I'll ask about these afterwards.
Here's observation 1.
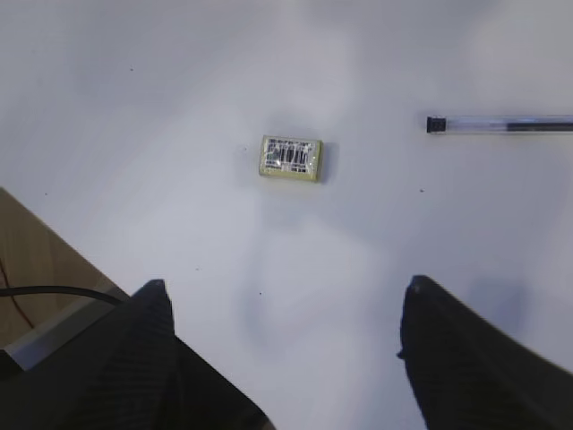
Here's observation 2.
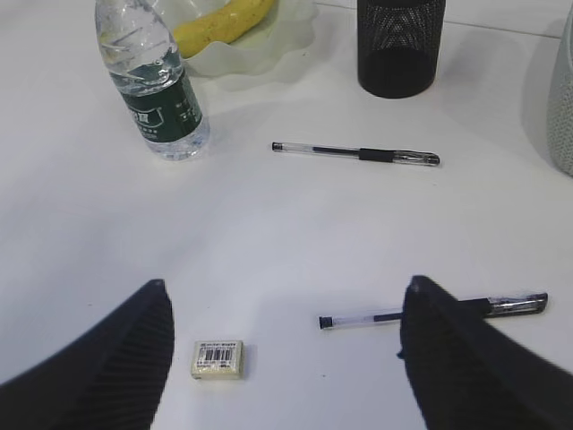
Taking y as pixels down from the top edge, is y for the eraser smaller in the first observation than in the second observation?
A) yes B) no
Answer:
A
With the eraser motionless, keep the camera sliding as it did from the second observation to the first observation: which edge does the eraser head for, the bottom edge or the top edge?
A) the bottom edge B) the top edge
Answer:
B
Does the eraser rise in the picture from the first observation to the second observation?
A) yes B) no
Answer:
B
